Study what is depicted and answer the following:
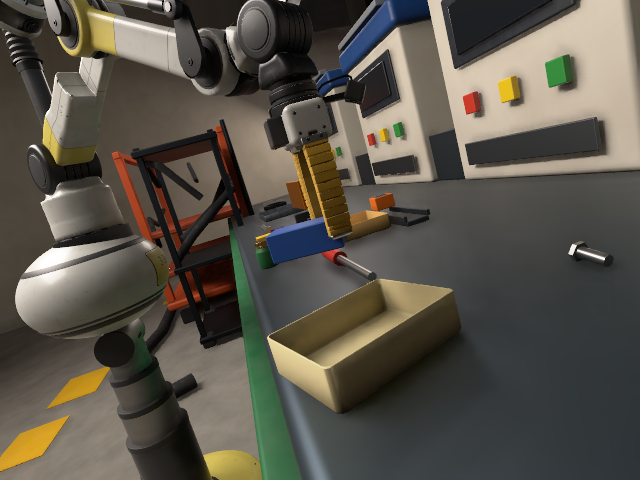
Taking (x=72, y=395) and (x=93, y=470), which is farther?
(x=72, y=395)

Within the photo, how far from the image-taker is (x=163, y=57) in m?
0.570

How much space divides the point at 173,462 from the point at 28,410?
254.8 centimetres

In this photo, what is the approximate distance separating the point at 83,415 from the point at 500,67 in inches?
117.22

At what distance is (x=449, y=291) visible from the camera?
0.528m

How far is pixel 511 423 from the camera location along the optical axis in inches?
13.76

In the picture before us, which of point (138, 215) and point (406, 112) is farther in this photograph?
point (138, 215)

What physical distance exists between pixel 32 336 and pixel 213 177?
10.861 ft

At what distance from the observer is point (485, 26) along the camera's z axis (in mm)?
1417

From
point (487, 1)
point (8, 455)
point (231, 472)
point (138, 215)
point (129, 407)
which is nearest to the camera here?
point (129, 407)

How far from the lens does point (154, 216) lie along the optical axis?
6.196 metres

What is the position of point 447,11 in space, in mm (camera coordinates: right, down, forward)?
(528, -946, 1604)

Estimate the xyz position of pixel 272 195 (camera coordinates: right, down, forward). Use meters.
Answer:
(-0.810, -0.759, 6.604)

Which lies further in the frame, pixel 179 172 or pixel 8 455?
pixel 179 172

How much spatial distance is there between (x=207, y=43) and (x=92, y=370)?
3.484 metres

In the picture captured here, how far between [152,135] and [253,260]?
545.1cm

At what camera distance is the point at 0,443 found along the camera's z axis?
2408 millimetres

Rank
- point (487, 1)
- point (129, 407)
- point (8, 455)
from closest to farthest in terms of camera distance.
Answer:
1. point (129, 407)
2. point (487, 1)
3. point (8, 455)

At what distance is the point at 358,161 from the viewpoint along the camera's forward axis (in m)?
3.309

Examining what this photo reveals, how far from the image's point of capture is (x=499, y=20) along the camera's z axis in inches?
53.09

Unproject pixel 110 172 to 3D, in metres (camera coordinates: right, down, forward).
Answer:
(-3.229, -1.040, 5.971)

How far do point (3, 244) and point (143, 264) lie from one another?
21.159 ft

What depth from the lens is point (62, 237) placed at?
2.932 ft
